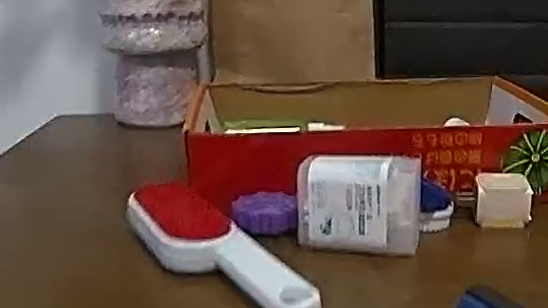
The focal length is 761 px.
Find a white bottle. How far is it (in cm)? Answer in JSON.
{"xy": [357, 203], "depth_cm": 51.0}
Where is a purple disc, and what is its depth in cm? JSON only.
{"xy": [265, 210], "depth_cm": 56.0}
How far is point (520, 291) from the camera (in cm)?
44.5
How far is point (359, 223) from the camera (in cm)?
51.2
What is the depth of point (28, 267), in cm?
51.9
